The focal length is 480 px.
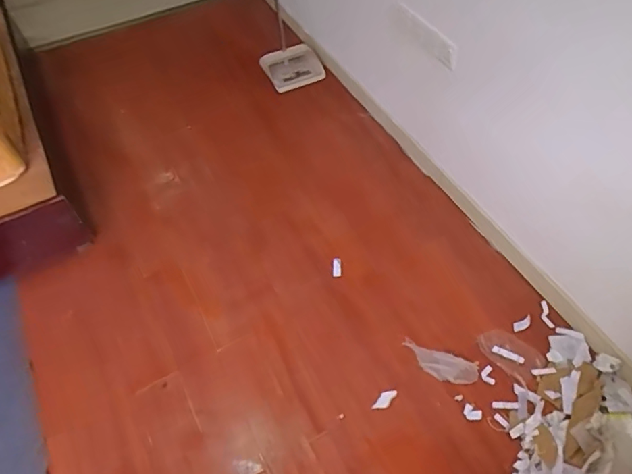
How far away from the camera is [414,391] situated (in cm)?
144.8

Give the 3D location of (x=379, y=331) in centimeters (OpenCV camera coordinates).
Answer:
(21.0, 30.8, 157.0)

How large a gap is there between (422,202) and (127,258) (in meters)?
1.142

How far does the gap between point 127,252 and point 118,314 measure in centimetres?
25.5

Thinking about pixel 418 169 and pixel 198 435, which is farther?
pixel 418 169

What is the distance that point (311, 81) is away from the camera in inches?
96.38

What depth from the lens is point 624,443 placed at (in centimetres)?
120.6

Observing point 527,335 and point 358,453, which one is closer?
point 358,453

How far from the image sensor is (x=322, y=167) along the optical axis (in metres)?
2.092

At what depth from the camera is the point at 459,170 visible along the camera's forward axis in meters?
2.262

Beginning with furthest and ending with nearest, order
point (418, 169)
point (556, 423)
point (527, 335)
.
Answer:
point (418, 169), point (527, 335), point (556, 423)

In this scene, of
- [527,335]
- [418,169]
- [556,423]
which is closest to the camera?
[556,423]

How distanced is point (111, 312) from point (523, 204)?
1.715 metres

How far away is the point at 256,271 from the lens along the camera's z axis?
1764mm

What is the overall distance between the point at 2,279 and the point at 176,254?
0.546 m

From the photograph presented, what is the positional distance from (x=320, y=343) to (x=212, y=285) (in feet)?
1.473

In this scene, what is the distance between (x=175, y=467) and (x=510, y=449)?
95.7cm

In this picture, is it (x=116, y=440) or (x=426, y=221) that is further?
(x=426, y=221)

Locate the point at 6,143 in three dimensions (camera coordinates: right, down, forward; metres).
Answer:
(-0.975, -0.297, 1.615)

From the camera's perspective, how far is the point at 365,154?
211.5cm

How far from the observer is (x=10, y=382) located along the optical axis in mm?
1523

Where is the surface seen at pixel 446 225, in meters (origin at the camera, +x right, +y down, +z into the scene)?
(0.502, -0.046, 1.819)

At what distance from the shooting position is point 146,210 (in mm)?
1984
